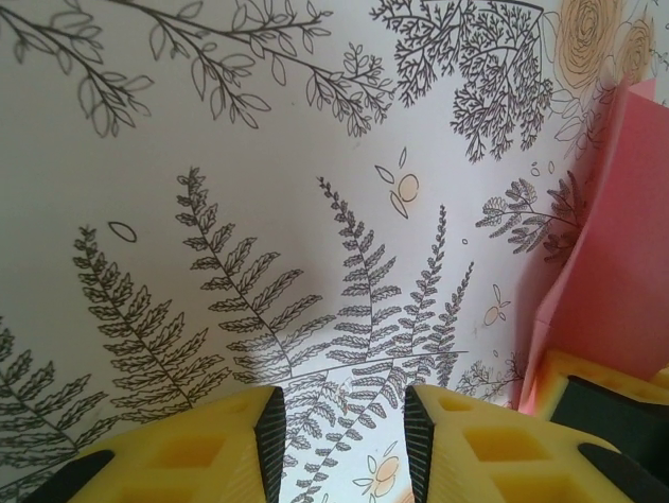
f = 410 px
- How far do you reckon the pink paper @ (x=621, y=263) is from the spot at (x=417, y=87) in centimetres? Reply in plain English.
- The distance from the pink paper @ (x=621, y=263) to the spot at (x=417, y=87) is 13.0 centimeters.
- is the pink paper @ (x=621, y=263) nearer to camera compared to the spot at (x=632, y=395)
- no
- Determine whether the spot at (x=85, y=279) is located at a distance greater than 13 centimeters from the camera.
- no
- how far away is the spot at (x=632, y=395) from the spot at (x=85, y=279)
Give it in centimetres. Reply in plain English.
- In the real scene, the spot at (x=85, y=279) and the spot at (x=632, y=395) are separated by 17.3 centimeters, point to point.
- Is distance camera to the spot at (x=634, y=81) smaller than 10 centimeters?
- no
